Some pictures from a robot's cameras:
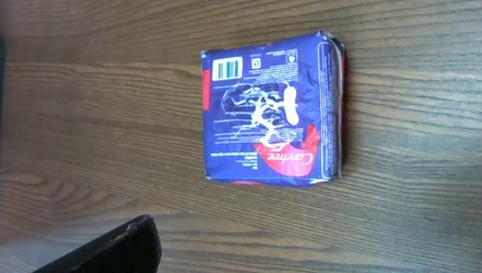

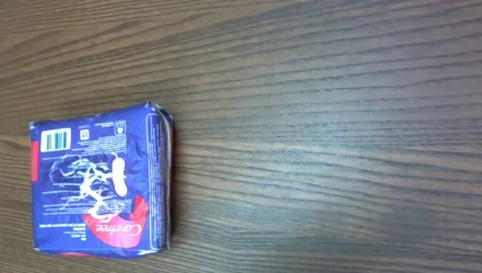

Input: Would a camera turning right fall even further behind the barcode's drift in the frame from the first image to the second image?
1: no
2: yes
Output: 2
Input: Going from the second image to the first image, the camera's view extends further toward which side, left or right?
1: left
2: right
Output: 1
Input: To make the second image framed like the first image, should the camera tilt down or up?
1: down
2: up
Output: 1
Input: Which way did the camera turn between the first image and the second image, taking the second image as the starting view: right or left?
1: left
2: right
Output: 1
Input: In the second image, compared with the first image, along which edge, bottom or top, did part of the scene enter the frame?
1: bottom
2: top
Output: 2
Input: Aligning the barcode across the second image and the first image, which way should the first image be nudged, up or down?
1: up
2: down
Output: 2
